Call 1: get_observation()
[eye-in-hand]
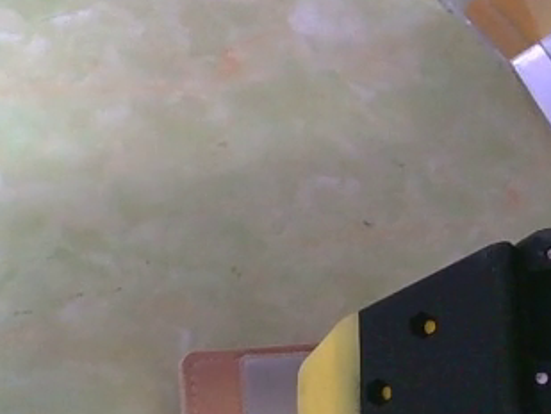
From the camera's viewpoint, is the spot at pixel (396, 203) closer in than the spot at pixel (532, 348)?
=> Nope.
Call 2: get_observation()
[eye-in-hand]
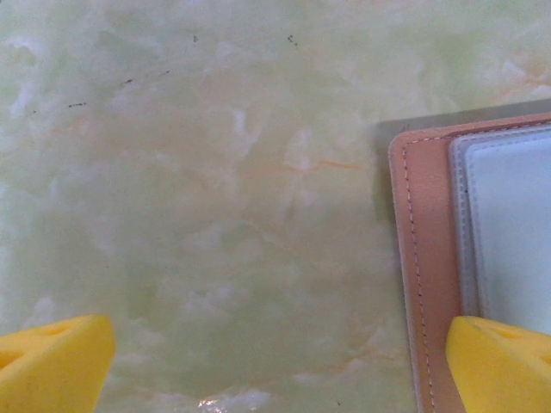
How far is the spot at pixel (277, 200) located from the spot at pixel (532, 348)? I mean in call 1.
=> 12.6 centimeters.
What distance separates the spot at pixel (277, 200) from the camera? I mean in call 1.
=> 25.1 centimeters.
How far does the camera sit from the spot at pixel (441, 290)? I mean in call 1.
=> 14.7 centimeters.
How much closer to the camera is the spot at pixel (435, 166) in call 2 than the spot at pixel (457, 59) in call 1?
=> 20.1 centimeters.
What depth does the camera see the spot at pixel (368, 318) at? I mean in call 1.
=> 15.7 centimeters.
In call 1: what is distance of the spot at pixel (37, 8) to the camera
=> 25.8 centimeters.
